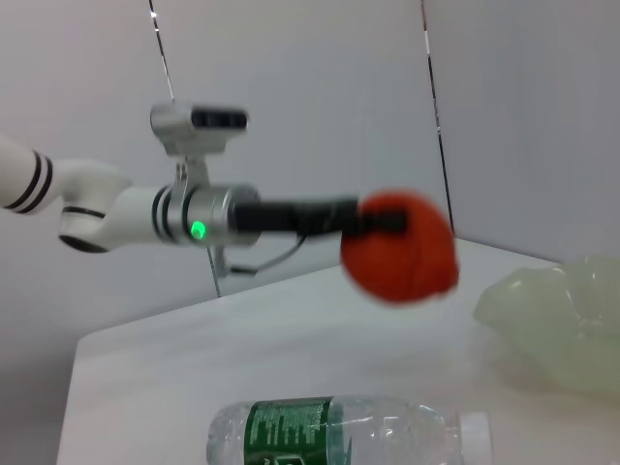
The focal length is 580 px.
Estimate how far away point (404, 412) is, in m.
0.370
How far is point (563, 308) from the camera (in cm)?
54.6
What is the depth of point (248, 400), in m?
0.531
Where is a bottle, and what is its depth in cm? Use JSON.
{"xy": [347, 430], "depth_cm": 36.3}
